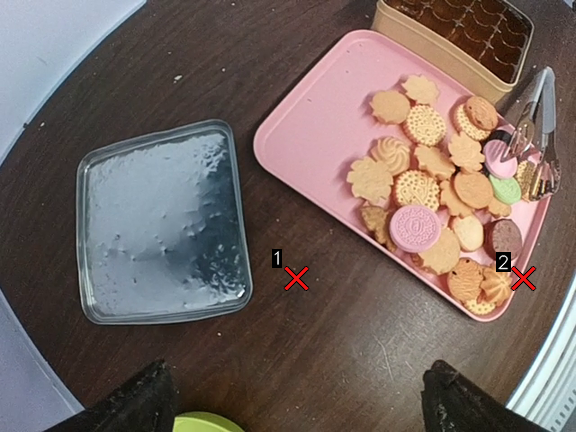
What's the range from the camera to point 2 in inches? 10.5 inches.
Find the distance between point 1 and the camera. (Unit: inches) 10.6 inches.
